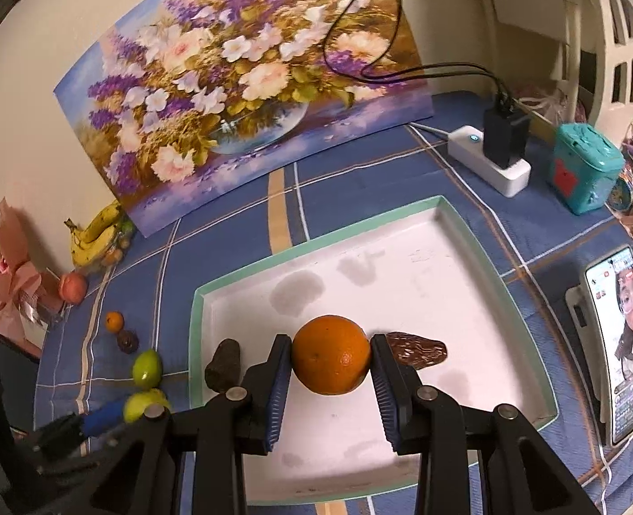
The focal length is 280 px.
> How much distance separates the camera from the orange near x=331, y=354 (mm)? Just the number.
102
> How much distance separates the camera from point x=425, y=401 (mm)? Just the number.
71
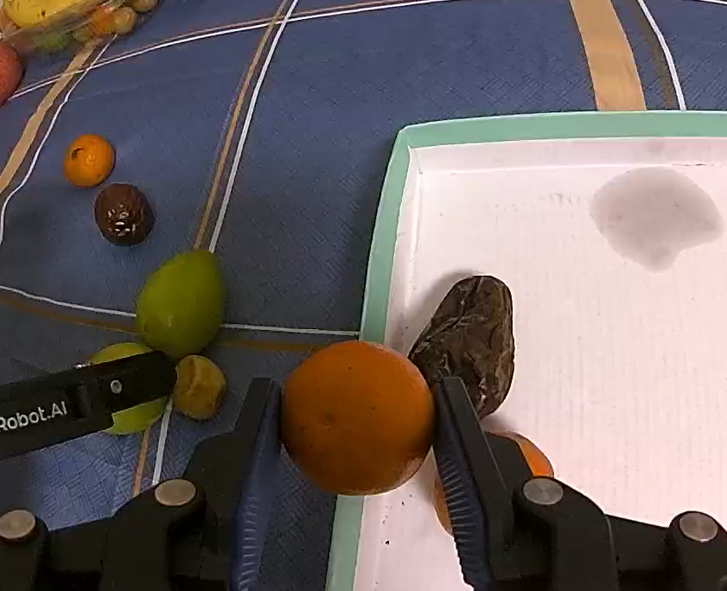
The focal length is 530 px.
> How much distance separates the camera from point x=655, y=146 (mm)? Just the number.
201
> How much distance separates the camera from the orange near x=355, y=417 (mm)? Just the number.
107
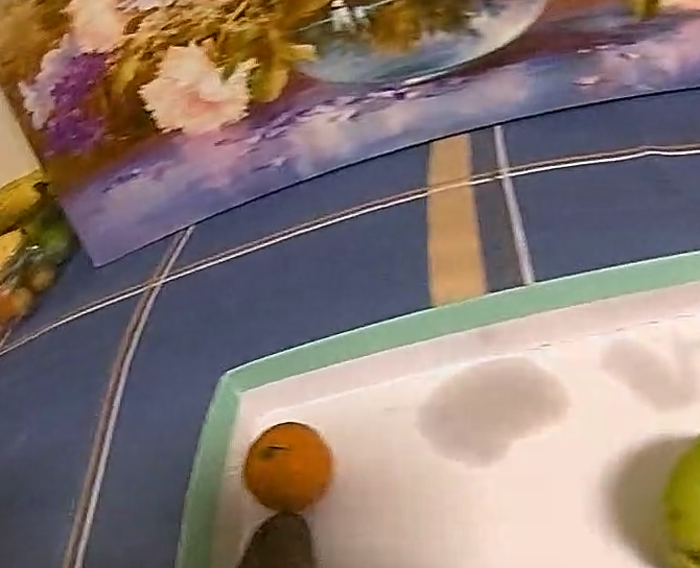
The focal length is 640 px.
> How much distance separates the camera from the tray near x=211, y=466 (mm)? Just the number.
252
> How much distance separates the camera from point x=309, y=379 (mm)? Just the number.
278
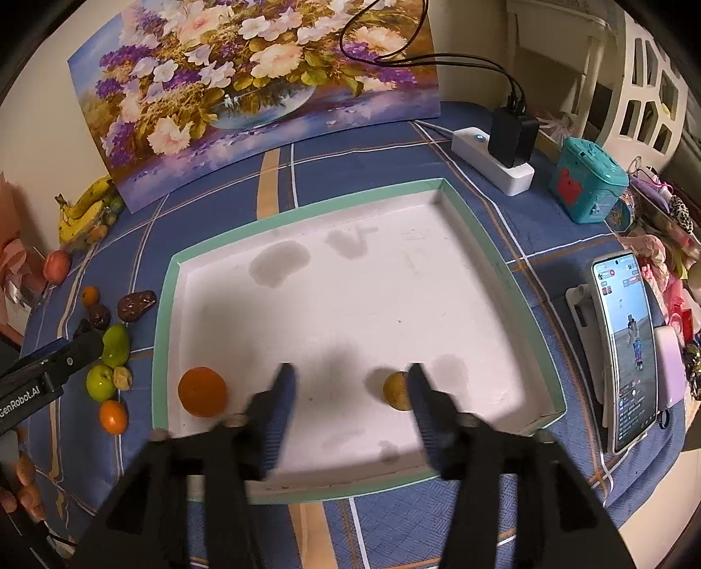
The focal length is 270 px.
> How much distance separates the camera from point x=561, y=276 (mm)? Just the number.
193
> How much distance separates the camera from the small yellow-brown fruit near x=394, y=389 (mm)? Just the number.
155
